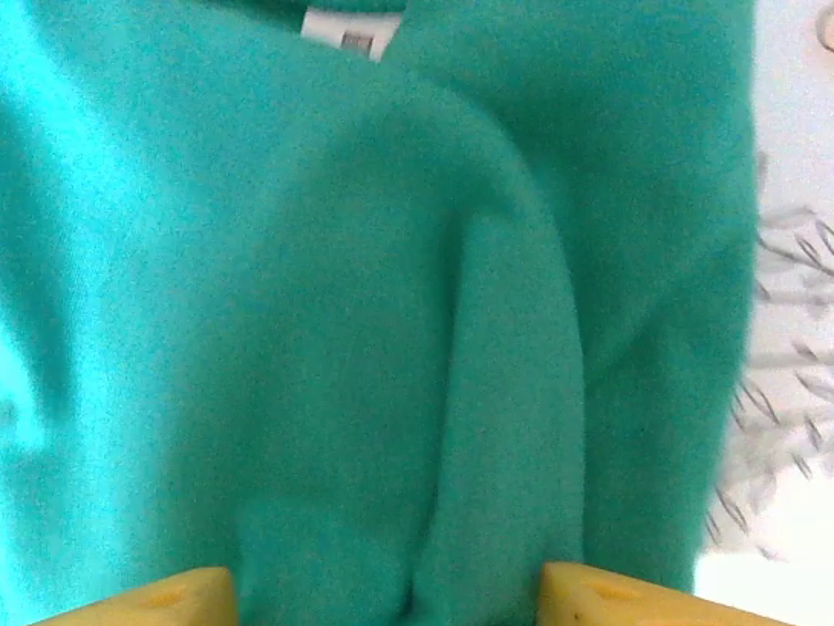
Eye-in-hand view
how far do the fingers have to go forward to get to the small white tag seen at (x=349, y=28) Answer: 48 millimetres
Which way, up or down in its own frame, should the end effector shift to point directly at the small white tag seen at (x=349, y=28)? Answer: up
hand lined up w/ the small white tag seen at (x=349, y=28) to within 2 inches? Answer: no
